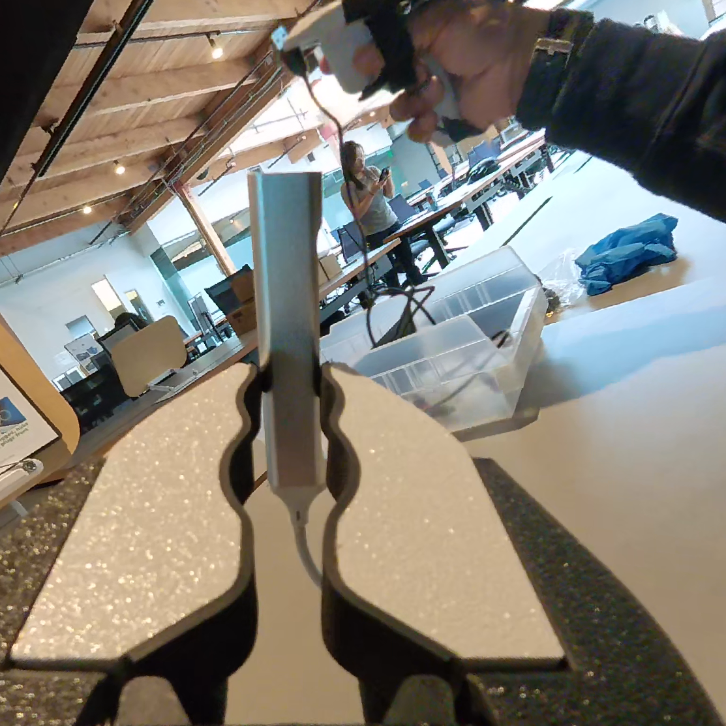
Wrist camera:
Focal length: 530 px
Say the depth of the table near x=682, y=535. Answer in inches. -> ~10.6 inches
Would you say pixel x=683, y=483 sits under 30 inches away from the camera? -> yes
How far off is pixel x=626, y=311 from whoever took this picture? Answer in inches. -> ~22.3 inches
